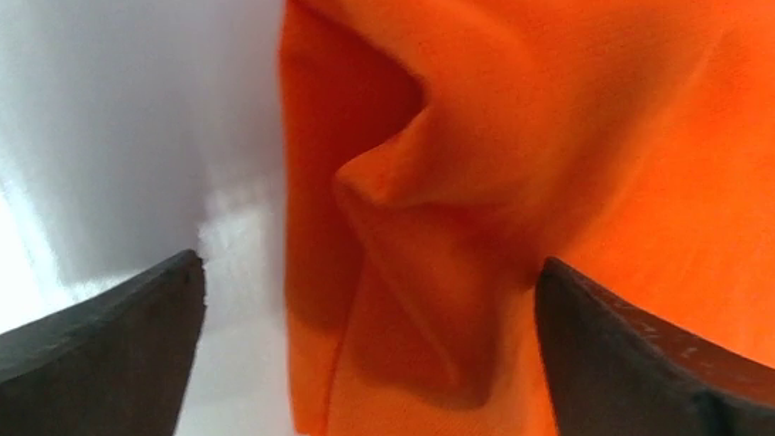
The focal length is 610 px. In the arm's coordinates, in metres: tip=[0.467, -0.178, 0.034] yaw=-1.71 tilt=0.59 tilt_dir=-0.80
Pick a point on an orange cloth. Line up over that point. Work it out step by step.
Orange cloth: pixel (682, 108)
Going straight down, the gripper lands at: (369, 266)
Error right in the picture ≈ 0.063 m
Error up in the picture ≈ 0.040 m
Picture right, in the arm's axes = (cos(yaw), sin(yaw)) = (cos(-1.71), sin(-1.71)) = (-0.139, -0.990)
Picture up, in the arm's axes = (-sin(yaw), cos(yaw)) = (0.990, -0.139)
Move = error right × picture right + error up × picture up = 0.063 × (-0.139, -0.990) + 0.040 × (0.990, -0.139) = (0.031, -0.068) m
Target = tip + move = (0.467, -0.178) + (0.031, -0.068) = (0.498, -0.246) m
Distance to move = √(0.031² + (-0.068)²) = 0.075 m
Lined up before the move (within 0.02 m)? 0.075 ≥ 0.02, so no
